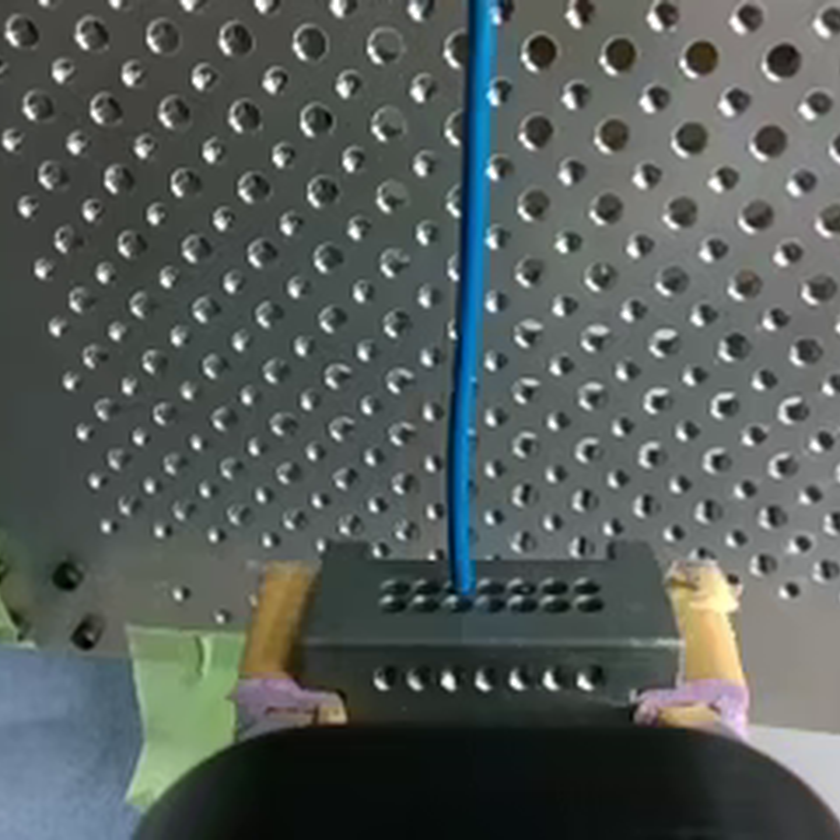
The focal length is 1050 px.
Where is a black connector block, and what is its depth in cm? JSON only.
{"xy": [488, 628], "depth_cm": 10.7}
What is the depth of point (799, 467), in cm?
32.5
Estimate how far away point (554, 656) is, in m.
0.106
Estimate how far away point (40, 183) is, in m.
0.307
